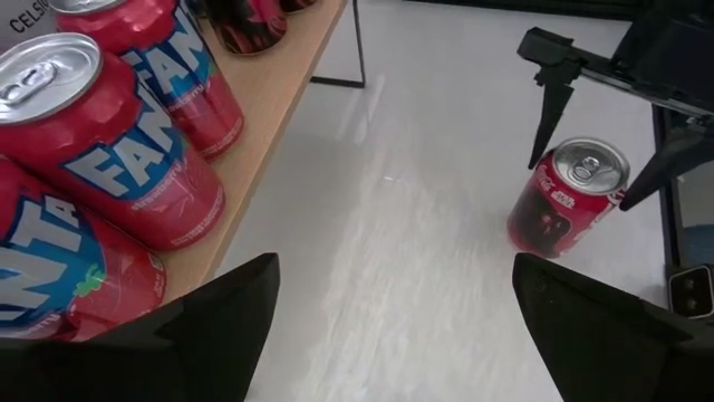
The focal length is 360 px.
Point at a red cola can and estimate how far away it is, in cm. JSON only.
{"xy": [576, 185], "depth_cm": 26.7}
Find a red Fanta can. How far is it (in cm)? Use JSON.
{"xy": [145, 29], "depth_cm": 18.2}
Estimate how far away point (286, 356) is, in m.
0.34
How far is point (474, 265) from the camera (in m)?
0.37
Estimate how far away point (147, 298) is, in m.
0.19
